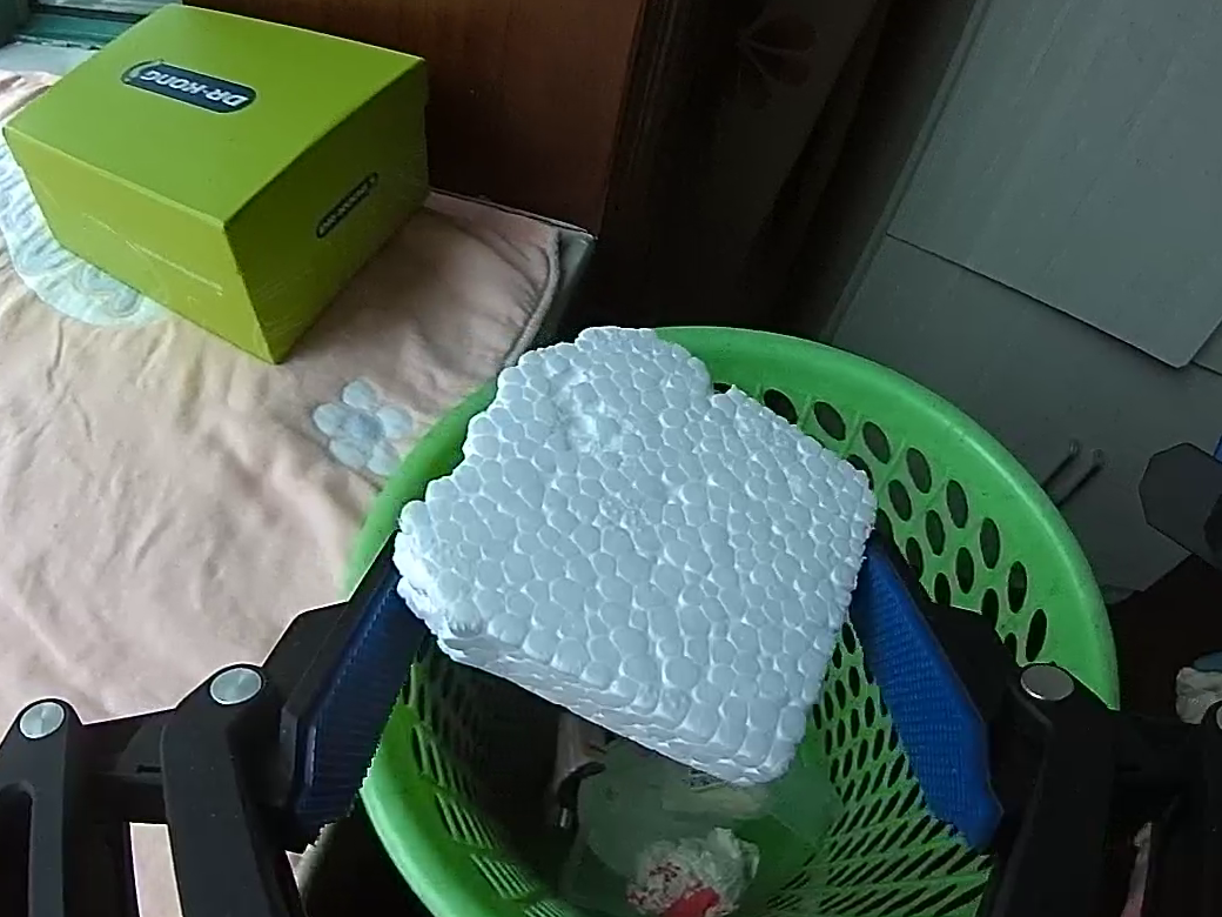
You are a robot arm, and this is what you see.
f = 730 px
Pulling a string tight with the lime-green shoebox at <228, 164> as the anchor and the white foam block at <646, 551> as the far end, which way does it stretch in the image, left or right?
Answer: right
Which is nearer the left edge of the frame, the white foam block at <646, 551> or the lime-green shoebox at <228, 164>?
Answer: the lime-green shoebox
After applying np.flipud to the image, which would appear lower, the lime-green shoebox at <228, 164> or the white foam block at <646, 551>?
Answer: the lime-green shoebox
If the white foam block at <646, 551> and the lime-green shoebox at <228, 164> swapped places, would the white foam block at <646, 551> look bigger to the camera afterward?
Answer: no
